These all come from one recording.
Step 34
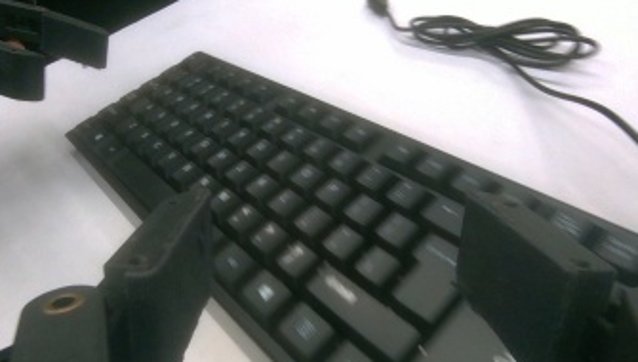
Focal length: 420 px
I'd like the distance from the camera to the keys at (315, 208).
19.6 cm

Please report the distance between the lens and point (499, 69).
28.8 cm

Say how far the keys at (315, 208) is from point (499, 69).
17.9 cm

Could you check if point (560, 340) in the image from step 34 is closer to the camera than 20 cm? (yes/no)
Yes

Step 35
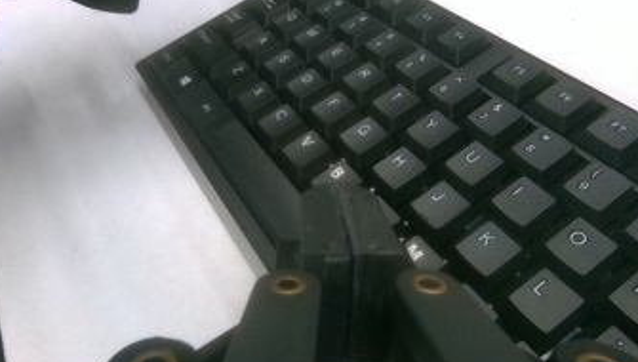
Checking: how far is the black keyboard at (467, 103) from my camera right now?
15.2 cm

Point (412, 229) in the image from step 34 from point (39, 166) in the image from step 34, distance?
27.8 cm

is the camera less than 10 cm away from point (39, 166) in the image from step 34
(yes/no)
No

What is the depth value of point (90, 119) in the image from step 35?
21.0 cm

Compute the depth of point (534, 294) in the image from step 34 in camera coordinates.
7.6 cm

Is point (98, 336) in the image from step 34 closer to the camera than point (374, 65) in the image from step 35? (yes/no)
Yes

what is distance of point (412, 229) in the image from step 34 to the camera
17.7 cm

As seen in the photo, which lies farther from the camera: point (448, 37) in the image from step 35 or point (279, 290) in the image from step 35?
Point (448, 37) in the image from step 35

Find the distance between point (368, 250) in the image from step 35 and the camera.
7.6 cm

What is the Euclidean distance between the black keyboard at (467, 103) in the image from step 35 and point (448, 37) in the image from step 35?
3.5 cm

